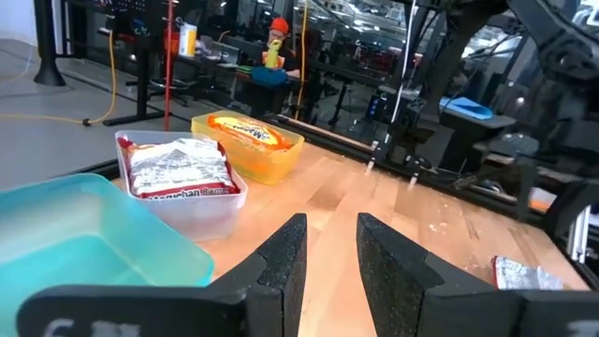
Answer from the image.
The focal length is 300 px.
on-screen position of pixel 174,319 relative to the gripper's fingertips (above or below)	below
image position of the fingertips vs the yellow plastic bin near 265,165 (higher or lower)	lower
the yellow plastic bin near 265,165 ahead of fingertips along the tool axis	38.3 centimeters
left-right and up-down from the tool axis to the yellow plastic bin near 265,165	7.3 centimeters to the left / 10.8 centimeters down
